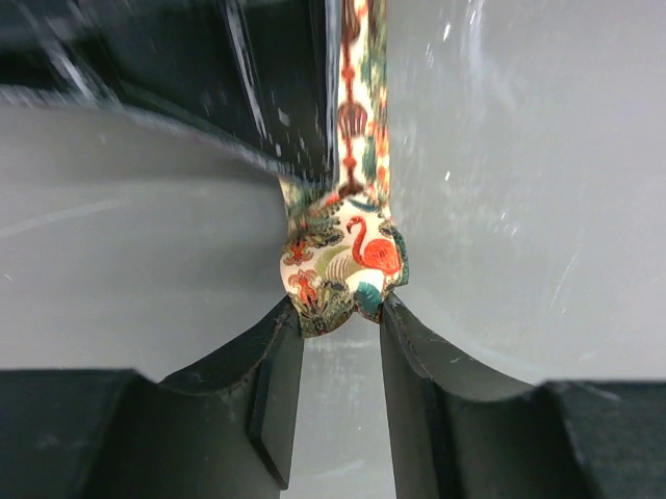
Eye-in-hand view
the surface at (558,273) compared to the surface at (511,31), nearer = surface at (511,31)
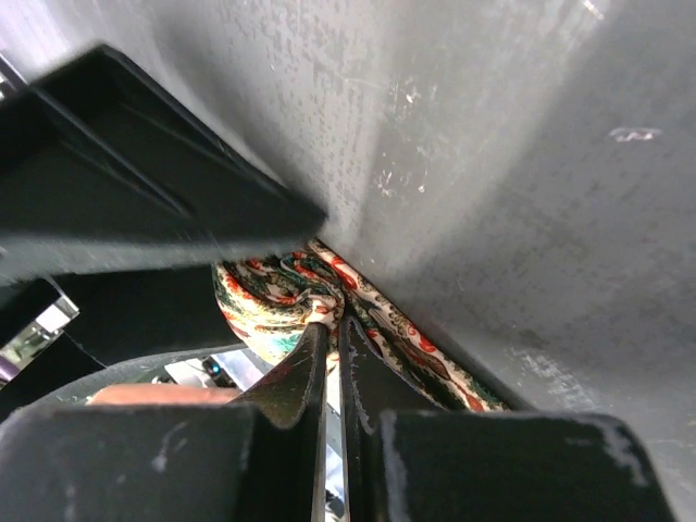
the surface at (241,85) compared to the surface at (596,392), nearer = surface at (596,392)
